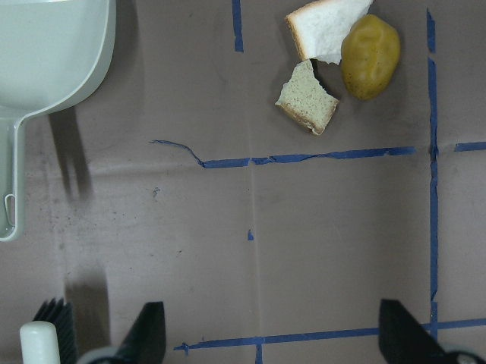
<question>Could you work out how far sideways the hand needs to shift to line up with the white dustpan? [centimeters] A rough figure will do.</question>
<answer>24cm left</answer>
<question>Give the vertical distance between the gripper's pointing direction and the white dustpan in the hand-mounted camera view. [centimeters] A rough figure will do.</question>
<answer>19cm up</answer>
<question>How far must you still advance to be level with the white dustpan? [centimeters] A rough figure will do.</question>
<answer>approx. 29cm</answer>
